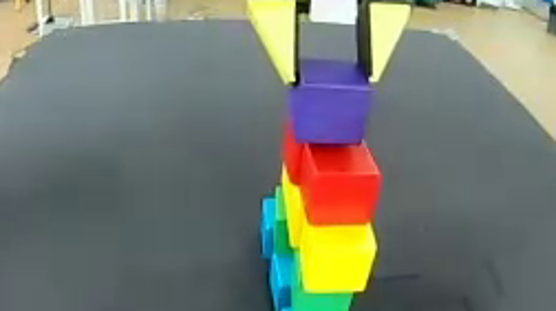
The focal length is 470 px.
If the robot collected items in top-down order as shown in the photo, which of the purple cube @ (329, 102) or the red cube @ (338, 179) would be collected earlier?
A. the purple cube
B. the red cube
A

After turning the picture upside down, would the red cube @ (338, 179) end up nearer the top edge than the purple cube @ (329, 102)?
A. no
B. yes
B

